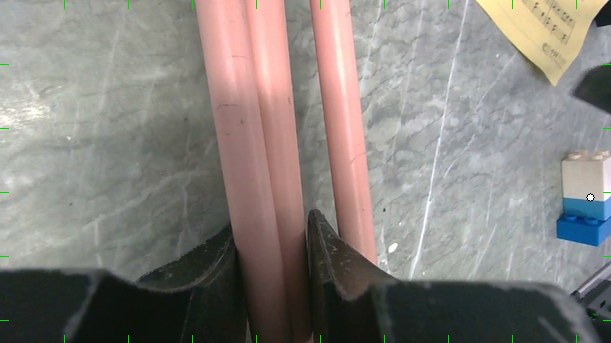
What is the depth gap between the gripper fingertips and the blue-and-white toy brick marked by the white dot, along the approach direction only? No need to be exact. about 10 centimeters
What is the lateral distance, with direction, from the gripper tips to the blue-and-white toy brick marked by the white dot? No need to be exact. right: 28 centimeters
